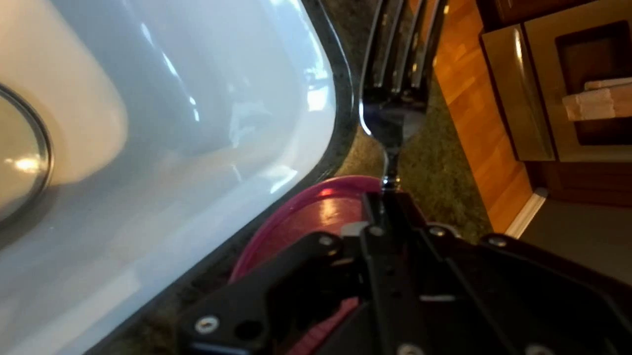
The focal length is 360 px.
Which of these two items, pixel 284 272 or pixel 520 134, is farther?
pixel 520 134

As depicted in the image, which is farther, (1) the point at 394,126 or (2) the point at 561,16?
(2) the point at 561,16

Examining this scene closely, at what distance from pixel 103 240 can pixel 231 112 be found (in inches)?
6.85

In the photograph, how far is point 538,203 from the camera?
80.64 inches

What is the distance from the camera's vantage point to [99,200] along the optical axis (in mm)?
362

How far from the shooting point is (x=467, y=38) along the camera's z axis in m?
1.674

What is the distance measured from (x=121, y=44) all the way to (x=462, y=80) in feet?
5.217

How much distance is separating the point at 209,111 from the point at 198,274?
0.213 meters

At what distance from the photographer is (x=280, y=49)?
0.288 m

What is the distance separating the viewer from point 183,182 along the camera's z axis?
1.209 ft

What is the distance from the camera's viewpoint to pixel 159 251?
0.753ft

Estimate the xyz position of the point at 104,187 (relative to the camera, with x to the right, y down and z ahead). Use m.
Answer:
(-0.216, 0.009, 0.367)

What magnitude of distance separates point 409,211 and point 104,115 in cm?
35.8

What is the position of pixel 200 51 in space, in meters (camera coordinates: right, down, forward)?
(-0.114, -0.124, 0.349)

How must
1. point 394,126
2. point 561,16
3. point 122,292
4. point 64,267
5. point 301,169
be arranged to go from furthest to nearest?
1. point 561,16
2. point 64,267
3. point 301,169
4. point 122,292
5. point 394,126

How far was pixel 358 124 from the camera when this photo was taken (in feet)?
0.893

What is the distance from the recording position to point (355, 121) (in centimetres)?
27.2

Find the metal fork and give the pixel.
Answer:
(395,111)
